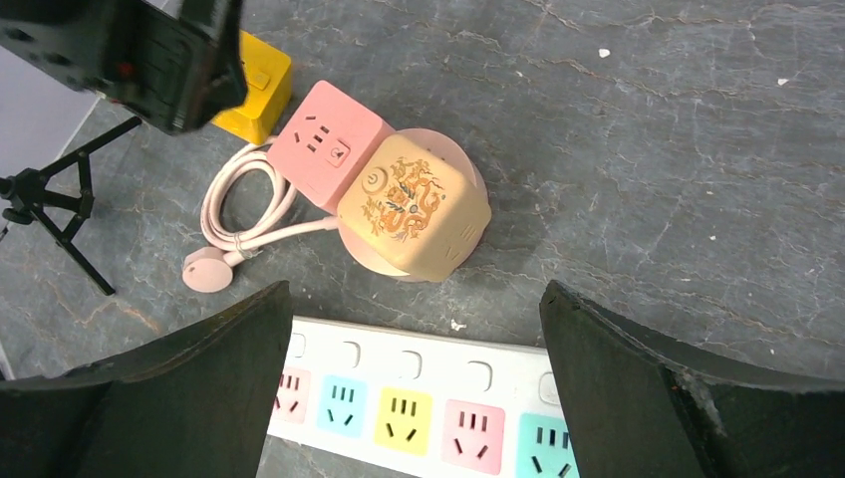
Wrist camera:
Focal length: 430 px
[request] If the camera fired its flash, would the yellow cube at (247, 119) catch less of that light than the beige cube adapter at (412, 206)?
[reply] yes
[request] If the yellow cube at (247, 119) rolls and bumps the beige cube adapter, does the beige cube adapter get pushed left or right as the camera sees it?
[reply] right
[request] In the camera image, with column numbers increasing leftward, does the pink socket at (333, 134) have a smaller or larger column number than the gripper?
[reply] larger
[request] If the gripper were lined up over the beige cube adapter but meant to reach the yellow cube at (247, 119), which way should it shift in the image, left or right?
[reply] left
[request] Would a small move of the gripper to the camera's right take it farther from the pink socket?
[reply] yes
